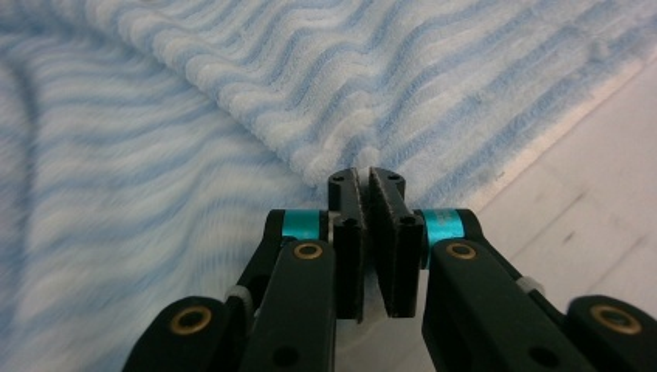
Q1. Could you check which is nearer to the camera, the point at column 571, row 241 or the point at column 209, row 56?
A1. The point at column 571, row 241 is nearer the lens.

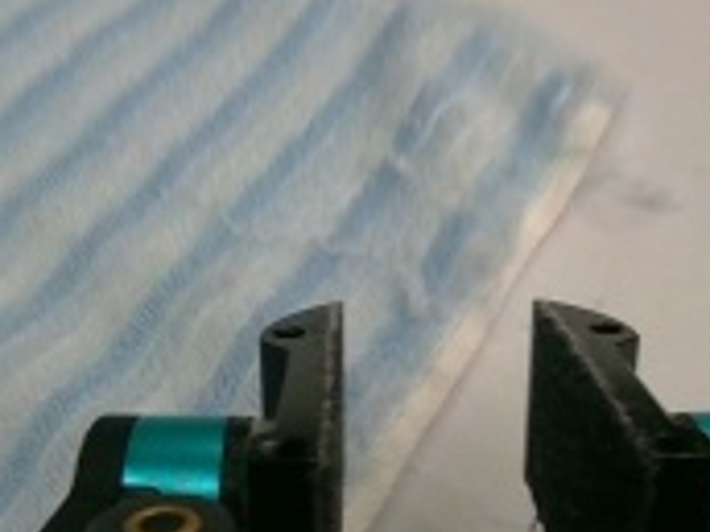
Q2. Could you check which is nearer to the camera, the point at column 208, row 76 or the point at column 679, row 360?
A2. The point at column 679, row 360 is nearer the lens.

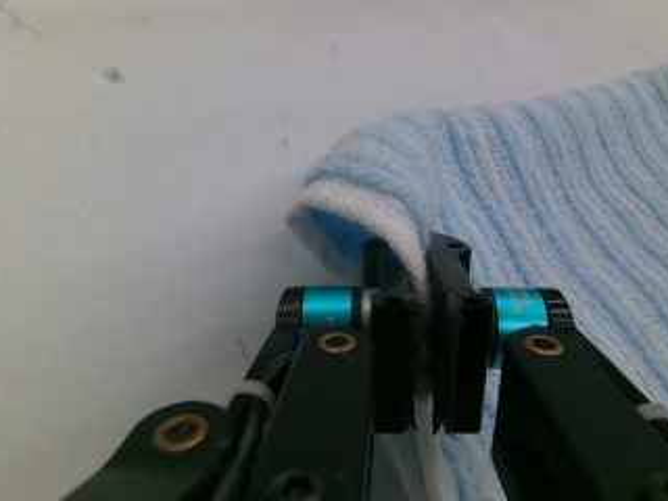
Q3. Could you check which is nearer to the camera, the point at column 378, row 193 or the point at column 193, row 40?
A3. The point at column 378, row 193 is nearer the lens.

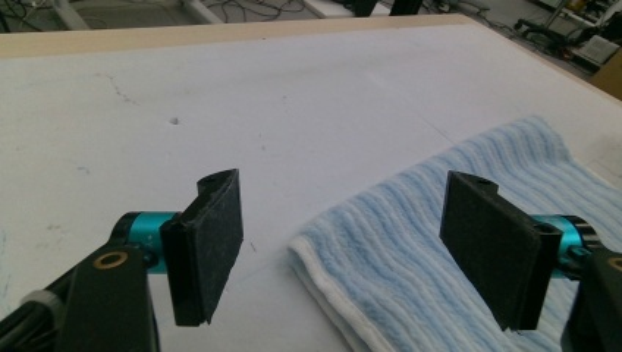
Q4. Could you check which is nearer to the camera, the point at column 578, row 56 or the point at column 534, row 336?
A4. The point at column 534, row 336 is nearer the lens.

